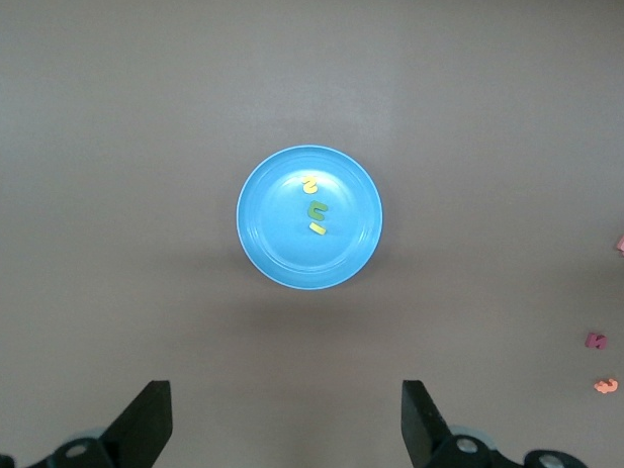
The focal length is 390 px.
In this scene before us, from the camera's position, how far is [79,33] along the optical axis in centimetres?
51.7

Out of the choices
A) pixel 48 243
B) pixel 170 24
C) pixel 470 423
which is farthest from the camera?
pixel 470 423

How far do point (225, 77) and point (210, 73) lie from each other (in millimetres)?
19

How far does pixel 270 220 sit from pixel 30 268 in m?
0.358

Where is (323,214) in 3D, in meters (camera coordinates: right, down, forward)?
(0.015, -0.026, 0.546)

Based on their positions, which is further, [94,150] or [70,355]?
[70,355]

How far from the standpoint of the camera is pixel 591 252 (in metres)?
0.566

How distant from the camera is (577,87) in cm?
53.2

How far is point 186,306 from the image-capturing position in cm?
57.5

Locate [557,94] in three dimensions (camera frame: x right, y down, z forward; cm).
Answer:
(33.5, -19.0, 53.3)

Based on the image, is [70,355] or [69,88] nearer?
[69,88]

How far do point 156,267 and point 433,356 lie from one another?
0.432 metres

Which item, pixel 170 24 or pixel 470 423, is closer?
pixel 170 24

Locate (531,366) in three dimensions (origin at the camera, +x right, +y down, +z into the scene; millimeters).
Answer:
(337, 204, 592)

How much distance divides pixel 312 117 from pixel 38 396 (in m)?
0.590

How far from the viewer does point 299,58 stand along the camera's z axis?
524 millimetres

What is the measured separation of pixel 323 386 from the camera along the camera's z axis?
595 millimetres

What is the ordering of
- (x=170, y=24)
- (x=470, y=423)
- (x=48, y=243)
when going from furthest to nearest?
(x=470, y=423) → (x=48, y=243) → (x=170, y=24)

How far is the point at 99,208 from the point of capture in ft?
1.811

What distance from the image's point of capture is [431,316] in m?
0.579

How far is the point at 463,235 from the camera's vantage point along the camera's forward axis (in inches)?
22.08

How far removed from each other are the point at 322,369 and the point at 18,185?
1.670 feet

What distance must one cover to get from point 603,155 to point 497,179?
0.498 feet
